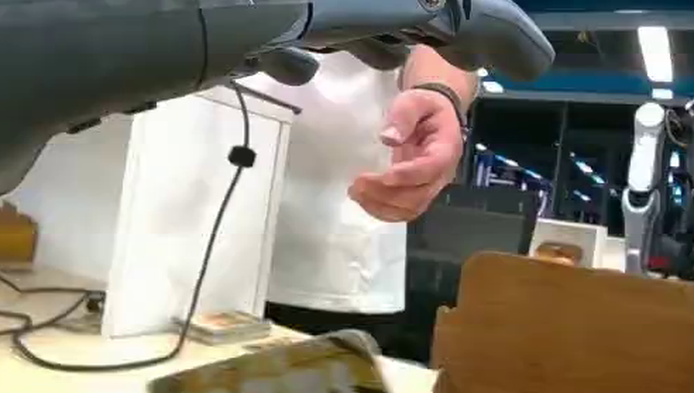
Query: Pick the nearer of point (470,314) and point (687,314).
Result: Point (687,314)
Query: Pick the nearer of point (483,244) and point (686,299).
Result: Point (686,299)
Query: Pick the nearer of point (10,207) and point (474,319).
Result: Point (474,319)
Query: What's the depth of point (667,388) in this frame in centimetres?
Result: 20.3 centimetres
Query: How far does point (687,314) sit from point (483,244) in centimetres?
Result: 133.5 centimetres
Query: How long would a straight line from point (667,388) to point (10,207) be in centimetres?
Result: 96.6 centimetres
